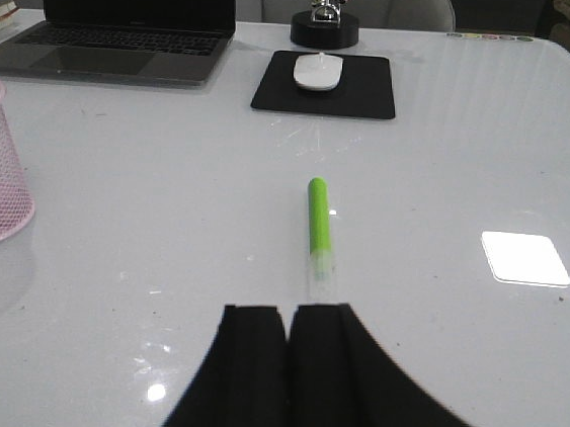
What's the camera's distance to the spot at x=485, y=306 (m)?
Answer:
0.333m.
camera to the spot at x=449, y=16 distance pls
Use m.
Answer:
0.888m from the camera.
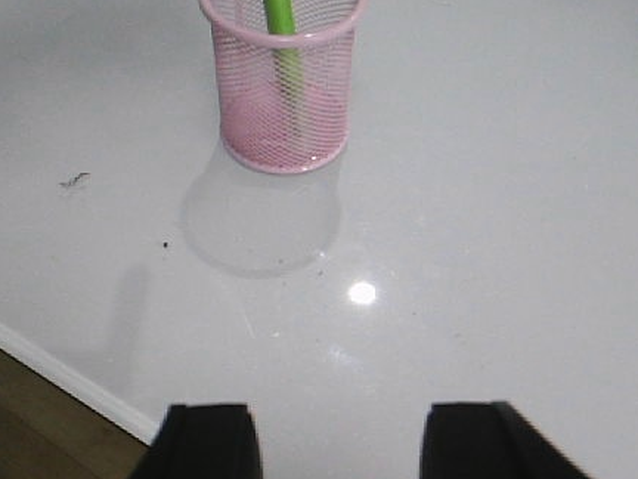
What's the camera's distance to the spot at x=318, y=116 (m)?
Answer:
0.420m.
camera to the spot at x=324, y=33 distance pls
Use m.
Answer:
0.371m from the camera.
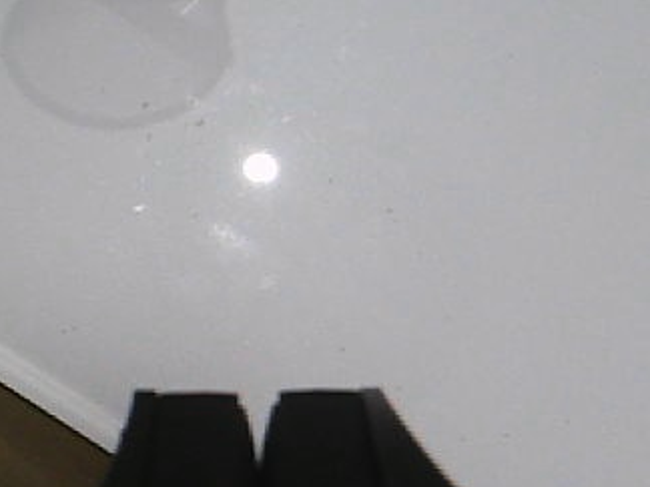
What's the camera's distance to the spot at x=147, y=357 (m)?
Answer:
0.334m.
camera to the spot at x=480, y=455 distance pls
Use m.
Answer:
0.337m from the camera.
